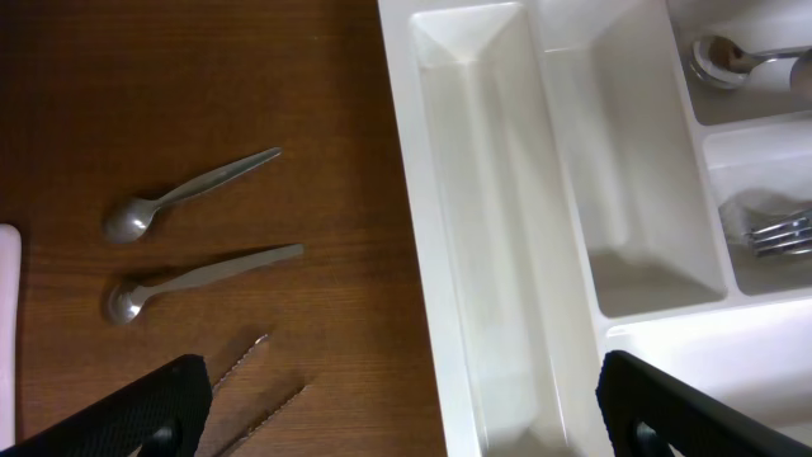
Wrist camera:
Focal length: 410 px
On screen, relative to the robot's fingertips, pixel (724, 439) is lower.
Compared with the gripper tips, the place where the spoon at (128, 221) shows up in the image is higher.
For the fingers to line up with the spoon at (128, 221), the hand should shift 18.3 cm to the left.
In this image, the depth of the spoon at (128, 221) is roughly 26.9 cm.
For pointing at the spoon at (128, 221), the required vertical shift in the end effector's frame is down.
